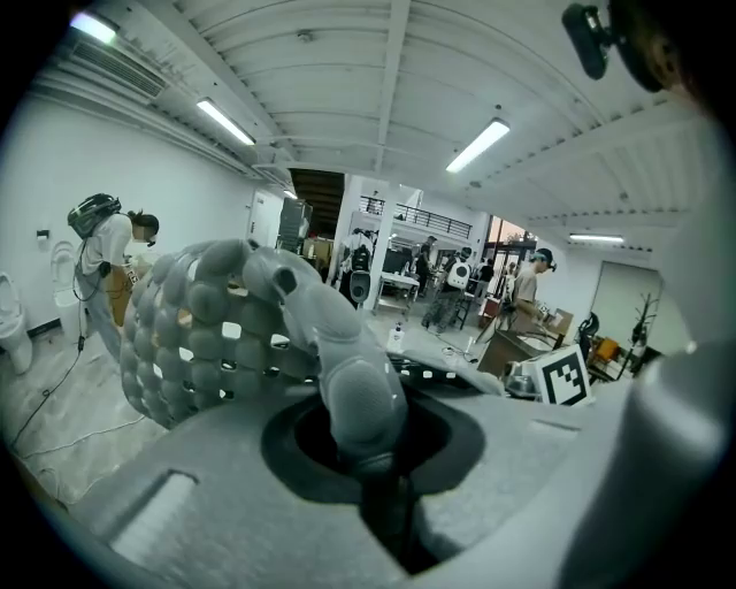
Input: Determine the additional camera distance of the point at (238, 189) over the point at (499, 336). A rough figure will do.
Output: The point at (238, 189) is farther by 1.8 meters.
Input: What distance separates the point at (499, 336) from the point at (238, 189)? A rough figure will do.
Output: Close to 5.2 meters.
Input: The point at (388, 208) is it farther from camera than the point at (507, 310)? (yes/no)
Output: yes
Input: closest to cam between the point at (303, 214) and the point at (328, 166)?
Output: Pretty sure it's the point at (328, 166).
